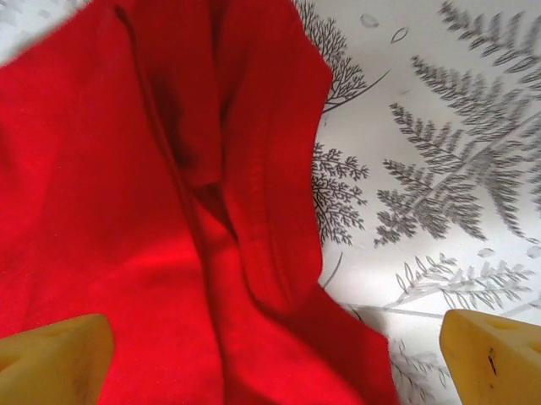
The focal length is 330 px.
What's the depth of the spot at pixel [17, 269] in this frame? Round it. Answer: 6 inches
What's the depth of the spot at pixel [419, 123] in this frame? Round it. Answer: 5 inches
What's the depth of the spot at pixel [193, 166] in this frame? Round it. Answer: 5 inches
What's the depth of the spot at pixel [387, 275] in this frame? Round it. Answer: 5 inches
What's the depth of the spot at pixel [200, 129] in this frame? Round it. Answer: 5 inches
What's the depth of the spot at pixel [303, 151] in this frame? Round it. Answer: 5 inches
